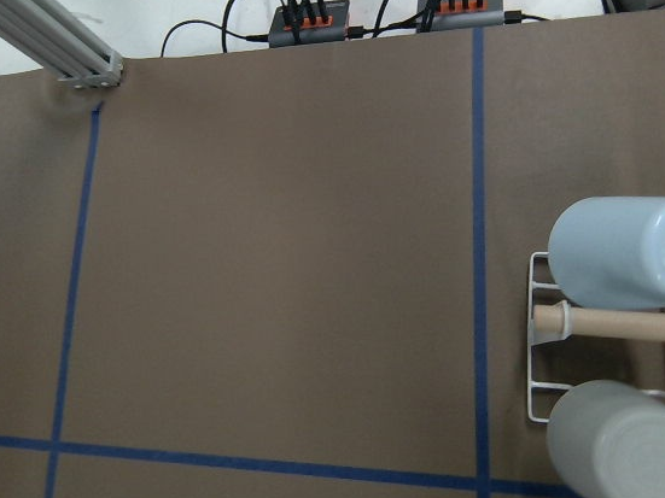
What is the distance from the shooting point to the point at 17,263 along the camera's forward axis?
0.59 metres

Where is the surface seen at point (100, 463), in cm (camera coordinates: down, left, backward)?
(19.8, 21.3, -52.0)

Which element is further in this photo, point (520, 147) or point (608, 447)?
point (520, 147)

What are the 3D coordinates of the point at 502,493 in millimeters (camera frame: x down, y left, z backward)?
(188, -131, -433)

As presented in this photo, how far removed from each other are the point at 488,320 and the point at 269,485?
230 mm

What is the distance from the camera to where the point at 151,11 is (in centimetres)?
74.5

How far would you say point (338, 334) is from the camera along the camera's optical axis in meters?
0.49

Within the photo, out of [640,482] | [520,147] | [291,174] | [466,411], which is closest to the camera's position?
[640,482]

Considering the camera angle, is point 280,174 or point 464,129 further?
point 280,174

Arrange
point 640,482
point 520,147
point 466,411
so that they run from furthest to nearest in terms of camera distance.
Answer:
1. point 520,147
2. point 466,411
3. point 640,482

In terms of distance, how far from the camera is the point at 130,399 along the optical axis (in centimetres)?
52.5

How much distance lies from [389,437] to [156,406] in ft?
0.71

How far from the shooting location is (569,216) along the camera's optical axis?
35.7 cm

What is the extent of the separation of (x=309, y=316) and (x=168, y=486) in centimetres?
19.5

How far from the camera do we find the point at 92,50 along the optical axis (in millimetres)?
555

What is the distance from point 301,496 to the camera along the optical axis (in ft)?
1.54

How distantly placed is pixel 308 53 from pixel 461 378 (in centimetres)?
34.1

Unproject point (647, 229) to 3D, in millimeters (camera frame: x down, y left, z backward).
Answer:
(-10, -166, -292)

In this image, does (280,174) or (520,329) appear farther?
(280,174)

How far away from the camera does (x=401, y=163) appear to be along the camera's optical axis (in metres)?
0.51

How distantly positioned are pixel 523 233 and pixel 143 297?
1.173 ft

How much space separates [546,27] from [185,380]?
46.0 centimetres

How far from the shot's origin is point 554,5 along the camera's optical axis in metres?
0.61
